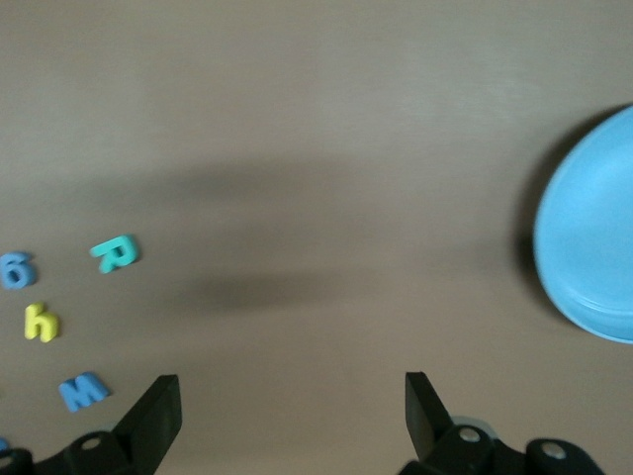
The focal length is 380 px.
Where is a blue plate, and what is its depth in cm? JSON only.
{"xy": [584, 233], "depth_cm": 31.3}
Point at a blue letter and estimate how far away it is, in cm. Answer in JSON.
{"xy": [82, 391], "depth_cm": 36.3}
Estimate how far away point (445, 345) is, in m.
0.35
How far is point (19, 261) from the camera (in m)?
0.33
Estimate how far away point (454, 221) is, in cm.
32.0
